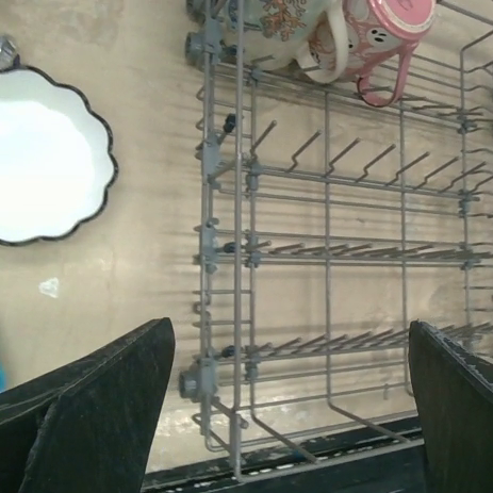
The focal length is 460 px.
Would rotating the camera to the right push the white scalloped bowl at column 6, row 140 further from the centre of view?
=> yes
Drag the white scalloped bowl at column 6, row 140 horizontally toward the nearest side edge of the frame. Which of its sides is at the back, left or right?
=> right
